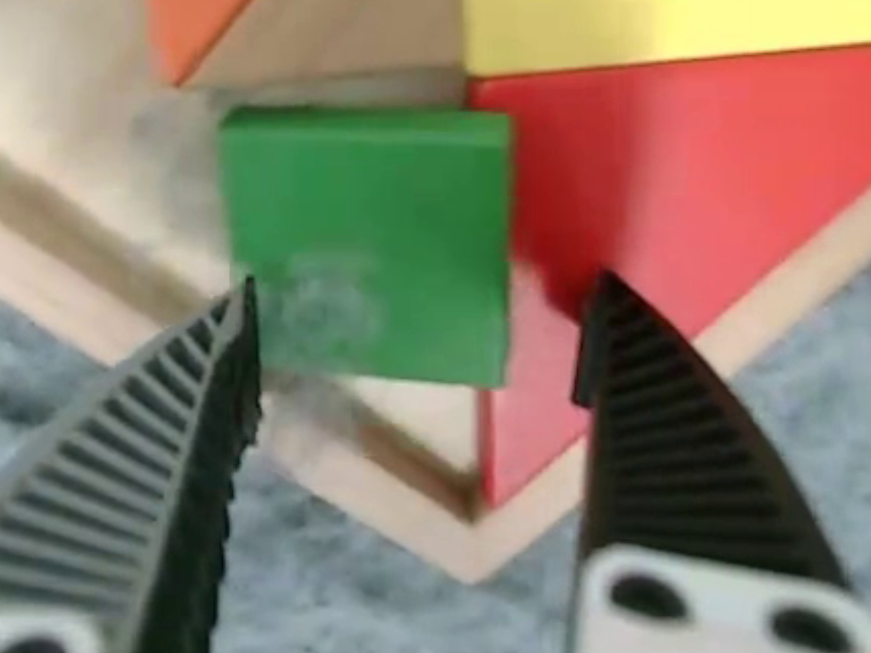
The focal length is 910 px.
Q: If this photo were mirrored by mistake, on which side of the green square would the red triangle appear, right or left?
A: left
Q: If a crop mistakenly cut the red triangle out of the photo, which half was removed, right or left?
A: right
